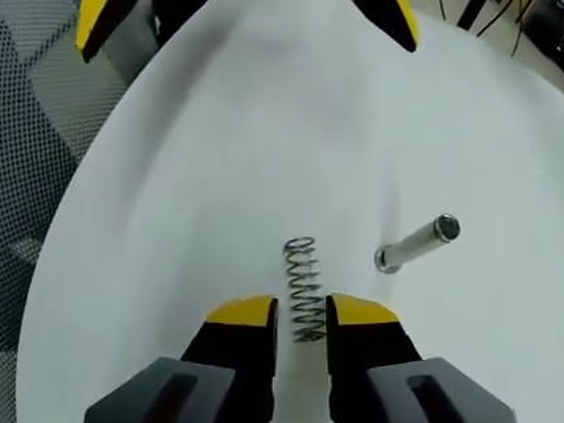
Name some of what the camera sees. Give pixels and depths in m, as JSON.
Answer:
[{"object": "spring", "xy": [301, 268], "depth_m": 0.139}]

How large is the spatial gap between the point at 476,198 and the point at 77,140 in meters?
0.295

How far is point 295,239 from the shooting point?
0.476 feet

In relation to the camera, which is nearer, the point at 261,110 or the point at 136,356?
the point at 136,356

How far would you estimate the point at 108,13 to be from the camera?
65mm

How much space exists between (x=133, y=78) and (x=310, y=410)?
258mm

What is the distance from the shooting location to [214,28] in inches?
8.36

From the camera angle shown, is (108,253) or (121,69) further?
(121,69)

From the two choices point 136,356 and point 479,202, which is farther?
point 479,202

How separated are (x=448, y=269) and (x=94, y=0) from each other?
0.214 meters

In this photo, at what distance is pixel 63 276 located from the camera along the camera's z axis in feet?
0.390

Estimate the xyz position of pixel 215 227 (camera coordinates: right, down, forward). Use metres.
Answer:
(-0.035, 0.009, 0.143)

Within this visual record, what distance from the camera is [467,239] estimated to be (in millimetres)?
155

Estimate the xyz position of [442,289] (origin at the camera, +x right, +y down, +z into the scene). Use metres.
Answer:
(0.093, 0.049, 0.141)

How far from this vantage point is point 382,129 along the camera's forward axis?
0.600 ft

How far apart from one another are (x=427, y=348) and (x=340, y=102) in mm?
174

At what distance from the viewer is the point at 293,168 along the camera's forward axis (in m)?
0.162

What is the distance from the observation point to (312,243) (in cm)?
14.5
